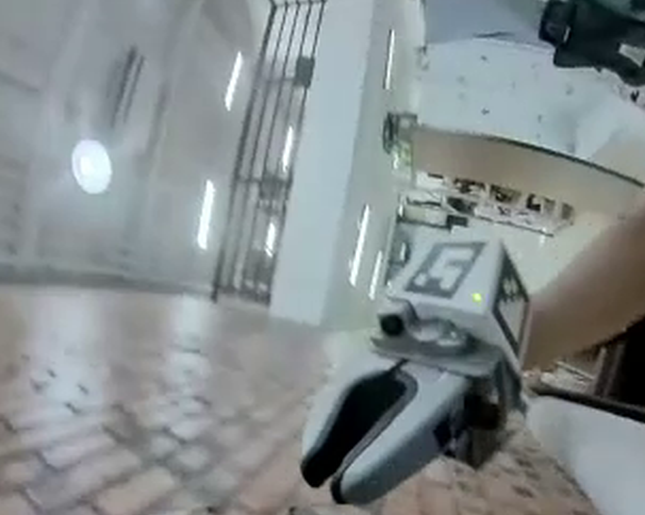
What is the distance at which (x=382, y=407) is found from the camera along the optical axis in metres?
0.231

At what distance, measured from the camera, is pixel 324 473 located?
18.4 cm

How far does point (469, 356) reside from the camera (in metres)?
0.223

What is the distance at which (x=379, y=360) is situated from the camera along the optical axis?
242 mm

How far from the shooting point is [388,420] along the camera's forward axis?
0.185m

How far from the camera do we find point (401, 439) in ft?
0.550
